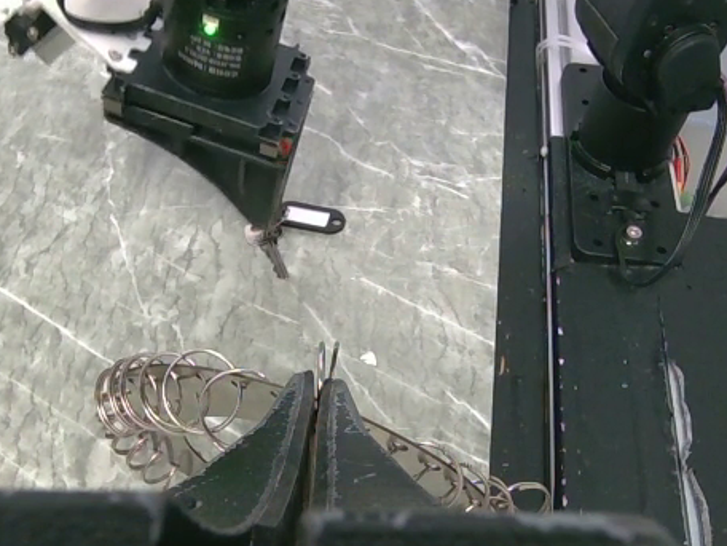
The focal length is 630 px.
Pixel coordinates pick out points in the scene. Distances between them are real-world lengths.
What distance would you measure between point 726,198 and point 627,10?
0.17m

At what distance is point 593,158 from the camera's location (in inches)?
17.43

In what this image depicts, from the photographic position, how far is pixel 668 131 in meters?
0.41

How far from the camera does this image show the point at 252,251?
1.351 feet

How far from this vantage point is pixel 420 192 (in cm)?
44.7

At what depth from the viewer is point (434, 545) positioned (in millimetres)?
32

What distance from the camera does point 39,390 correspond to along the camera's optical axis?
0.35 meters

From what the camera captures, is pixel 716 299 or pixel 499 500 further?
pixel 716 299

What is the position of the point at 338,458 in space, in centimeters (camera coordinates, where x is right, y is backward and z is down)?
(-0.4, -9.3, 2.8)

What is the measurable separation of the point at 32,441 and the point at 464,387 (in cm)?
24.2

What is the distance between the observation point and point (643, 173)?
1.426 feet

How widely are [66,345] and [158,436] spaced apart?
0.293 feet

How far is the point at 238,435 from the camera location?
0.33 meters

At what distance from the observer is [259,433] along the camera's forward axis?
10.5cm

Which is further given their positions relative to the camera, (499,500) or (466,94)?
(466,94)

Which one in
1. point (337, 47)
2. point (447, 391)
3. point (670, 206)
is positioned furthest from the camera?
point (337, 47)

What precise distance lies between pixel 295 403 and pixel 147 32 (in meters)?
0.26

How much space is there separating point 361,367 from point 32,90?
1.212 feet

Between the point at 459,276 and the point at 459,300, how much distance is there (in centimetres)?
1.9

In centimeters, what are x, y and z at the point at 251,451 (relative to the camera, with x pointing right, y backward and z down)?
(-1.8, -9.6, 2.8)

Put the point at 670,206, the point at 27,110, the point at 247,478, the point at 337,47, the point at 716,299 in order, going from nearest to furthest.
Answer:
the point at 247,478 < the point at 716,299 < the point at 670,206 < the point at 27,110 < the point at 337,47

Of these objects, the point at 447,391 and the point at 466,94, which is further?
the point at 466,94

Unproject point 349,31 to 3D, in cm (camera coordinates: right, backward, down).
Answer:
(-1.2, -56.3, -21.1)
